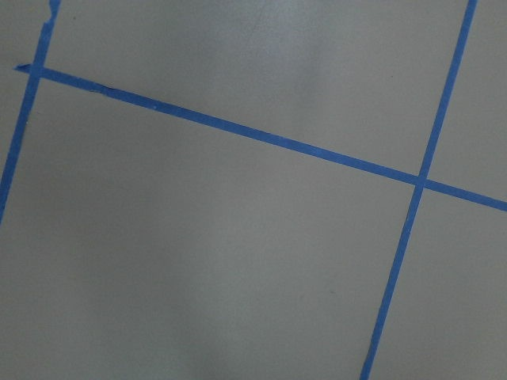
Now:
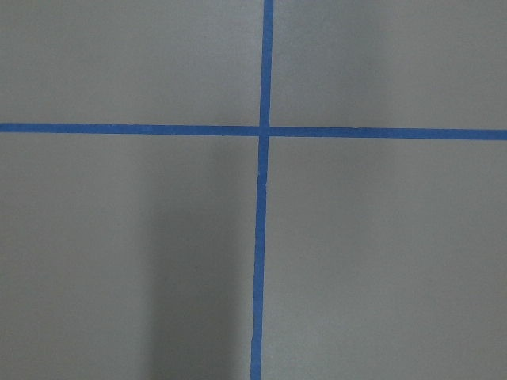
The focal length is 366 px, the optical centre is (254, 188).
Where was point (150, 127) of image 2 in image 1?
[319, 150]
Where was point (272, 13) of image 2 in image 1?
[454, 73]
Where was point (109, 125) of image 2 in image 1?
[279, 137]
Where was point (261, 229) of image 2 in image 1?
[395, 269]
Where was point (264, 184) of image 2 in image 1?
[408, 230]
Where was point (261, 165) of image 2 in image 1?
[410, 211]
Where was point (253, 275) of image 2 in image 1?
[378, 307]
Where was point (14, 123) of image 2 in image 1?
[177, 107]
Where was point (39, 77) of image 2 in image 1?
[214, 65]
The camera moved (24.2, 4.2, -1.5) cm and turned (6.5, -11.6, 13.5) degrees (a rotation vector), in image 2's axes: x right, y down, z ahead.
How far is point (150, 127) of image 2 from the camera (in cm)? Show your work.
In image 1: (319, 150)
Lens distortion: small
Without the rotation = (319, 150) rotated by (-6.5, 11.6, -13.5) degrees = (391, 167)
Parallax in x = 391 - 150 = 241 px
Pixels from centre = 391 - 254 = 137 px
Depth = (focal length × move right - pixels from centre × move ahead) / parallax = (366 × 24.2 - 137 × (-1.5)) / 241 = (8857.2 - (-205.5)) / 241 = 9062.7 / 241 = 37.6 cm
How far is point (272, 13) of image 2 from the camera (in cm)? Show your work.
In image 1: (454, 73)
Lens distortion: small
Without the rotation = (454, 73) rotated by (-6.5, 11.6, -13.5) degrees = (519, 49)
Parallax in x = 519 - 272 = 247 px
Pixels from centre = 519 - 254 = 265 px
Depth = (focal length × move right - pixels from centre × move ahead) / parallax = (366 × 24.2 - 265 × (-1.5)) / 247 = (8857.2 - (-397.5)) / 247 = 9254.7 / 247 = 37.5 cm
